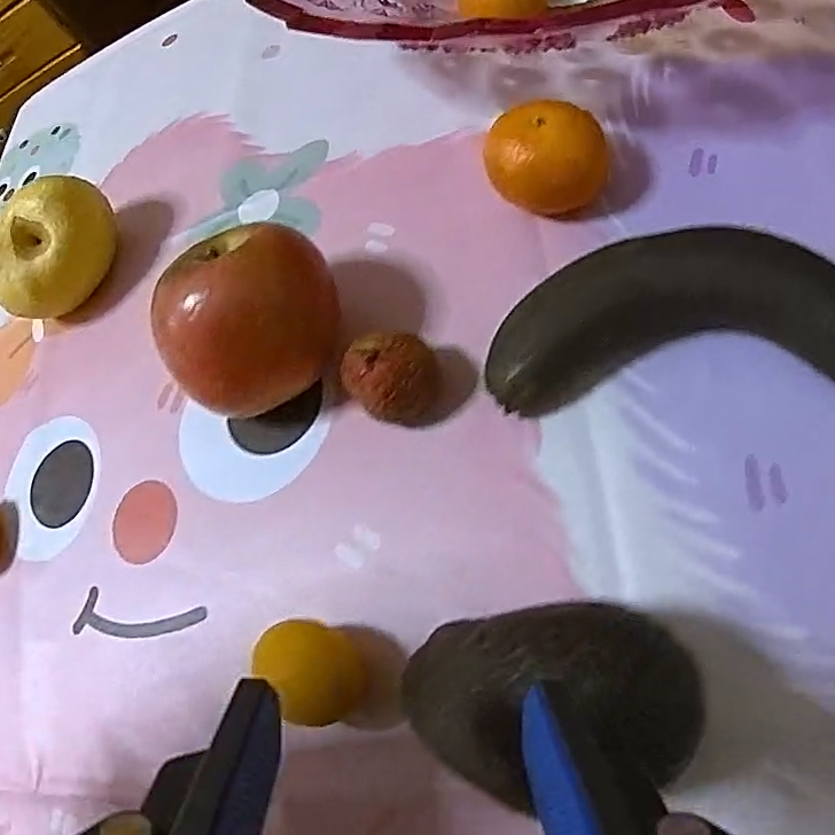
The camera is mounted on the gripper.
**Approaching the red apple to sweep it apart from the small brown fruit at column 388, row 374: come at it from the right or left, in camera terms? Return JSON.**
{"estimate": "right"}

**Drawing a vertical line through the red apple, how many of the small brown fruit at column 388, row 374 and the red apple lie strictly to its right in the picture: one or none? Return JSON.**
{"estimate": "one"}

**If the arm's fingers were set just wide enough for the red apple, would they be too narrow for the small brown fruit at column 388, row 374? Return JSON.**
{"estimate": "no"}

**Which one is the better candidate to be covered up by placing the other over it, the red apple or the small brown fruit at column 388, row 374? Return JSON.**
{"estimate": "the small brown fruit"}

